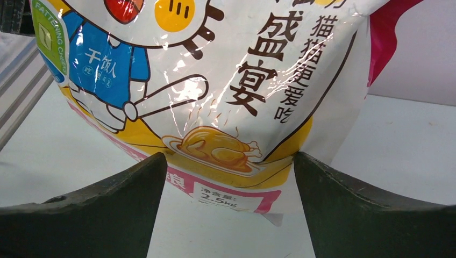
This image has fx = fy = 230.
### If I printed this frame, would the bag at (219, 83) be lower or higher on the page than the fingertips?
higher

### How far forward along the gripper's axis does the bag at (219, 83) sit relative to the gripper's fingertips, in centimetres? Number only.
1

